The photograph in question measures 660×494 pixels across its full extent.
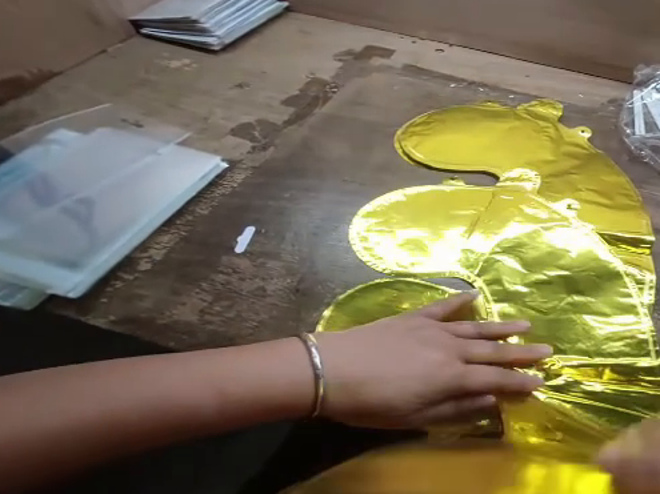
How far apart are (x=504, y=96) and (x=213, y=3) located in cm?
39.7

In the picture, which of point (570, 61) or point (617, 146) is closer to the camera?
point (617, 146)

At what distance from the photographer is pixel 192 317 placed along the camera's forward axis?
0.380 metres

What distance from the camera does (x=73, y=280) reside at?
15.42 inches

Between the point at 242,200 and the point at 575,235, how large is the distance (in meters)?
0.316

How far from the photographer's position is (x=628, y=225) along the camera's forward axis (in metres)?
0.332

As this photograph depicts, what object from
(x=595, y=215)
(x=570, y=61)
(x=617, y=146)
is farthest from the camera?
(x=570, y=61)

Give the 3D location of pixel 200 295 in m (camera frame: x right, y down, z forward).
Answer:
(-0.097, 0.049, 0.388)

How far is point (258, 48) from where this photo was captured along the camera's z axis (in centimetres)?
59.1

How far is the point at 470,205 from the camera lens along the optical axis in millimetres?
383

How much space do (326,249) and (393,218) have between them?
0.239ft

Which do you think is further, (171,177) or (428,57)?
(428,57)

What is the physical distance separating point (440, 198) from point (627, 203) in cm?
18.4

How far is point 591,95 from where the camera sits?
0.463 metres

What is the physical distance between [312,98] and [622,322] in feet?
1.511

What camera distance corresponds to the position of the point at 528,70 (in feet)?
1.665

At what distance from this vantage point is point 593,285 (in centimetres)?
31.6

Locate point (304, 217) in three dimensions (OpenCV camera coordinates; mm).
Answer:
(-21, -38, 416)

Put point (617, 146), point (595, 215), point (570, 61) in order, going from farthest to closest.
point (570, 61) > point (617, 146) > point (595, 215)

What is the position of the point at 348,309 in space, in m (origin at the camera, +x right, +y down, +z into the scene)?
(0.017, 0.065, 0.350)

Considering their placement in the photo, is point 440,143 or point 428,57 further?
point 428,57

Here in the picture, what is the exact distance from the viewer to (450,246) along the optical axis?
364 millimetres

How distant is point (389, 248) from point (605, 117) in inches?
13.95
